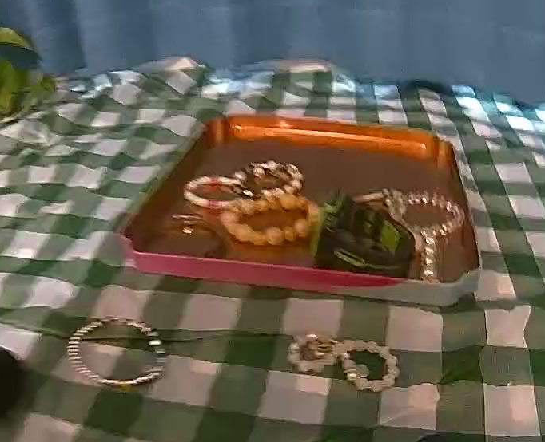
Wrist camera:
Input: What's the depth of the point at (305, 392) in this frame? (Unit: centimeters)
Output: 24.0 cm.
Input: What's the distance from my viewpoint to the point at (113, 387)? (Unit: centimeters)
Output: 24.3 cm.
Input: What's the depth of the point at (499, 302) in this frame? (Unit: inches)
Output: 11.4 in.
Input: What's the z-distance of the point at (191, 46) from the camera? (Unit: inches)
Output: 28.0 in.
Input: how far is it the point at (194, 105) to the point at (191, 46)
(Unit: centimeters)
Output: 16.7 cm.
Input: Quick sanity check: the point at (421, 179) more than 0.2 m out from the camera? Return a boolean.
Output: True
